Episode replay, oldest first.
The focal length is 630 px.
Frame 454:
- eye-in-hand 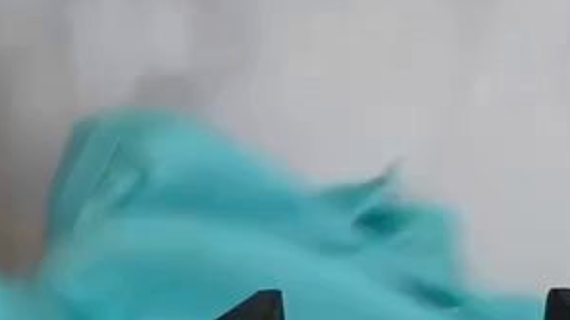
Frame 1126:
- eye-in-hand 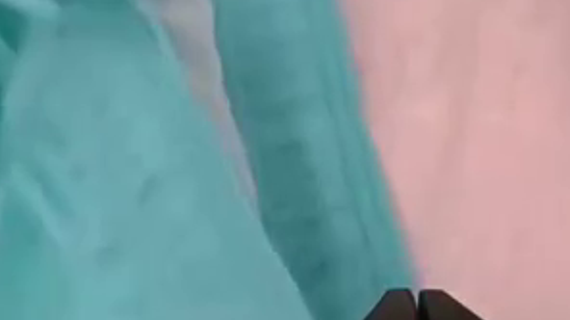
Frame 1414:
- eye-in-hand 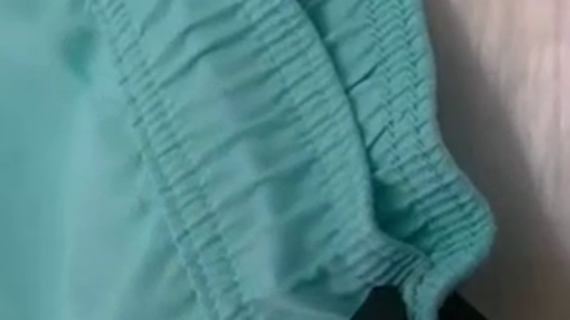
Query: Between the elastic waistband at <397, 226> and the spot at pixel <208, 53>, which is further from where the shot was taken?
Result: the spot at pixel <208, 53>
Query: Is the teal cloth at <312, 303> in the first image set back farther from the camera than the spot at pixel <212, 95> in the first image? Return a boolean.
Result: false
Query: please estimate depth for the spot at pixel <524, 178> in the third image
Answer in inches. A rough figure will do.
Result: 5 inches
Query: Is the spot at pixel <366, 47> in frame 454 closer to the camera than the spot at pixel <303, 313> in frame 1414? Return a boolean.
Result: false
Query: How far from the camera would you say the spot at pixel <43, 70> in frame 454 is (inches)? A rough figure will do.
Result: 19 inches
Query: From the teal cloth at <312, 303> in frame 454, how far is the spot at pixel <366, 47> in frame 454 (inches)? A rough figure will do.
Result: 11 inches
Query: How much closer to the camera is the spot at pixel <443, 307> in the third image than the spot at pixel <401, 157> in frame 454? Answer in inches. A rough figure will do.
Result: 13 inches
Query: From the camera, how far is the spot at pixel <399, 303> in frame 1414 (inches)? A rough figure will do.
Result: 4 inches
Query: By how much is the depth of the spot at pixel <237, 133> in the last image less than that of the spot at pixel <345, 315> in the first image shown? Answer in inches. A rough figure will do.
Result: 5 inches
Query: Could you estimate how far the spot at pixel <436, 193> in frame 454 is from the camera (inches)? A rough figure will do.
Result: 16 inches
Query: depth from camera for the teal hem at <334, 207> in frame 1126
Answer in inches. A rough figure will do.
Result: 8 inches
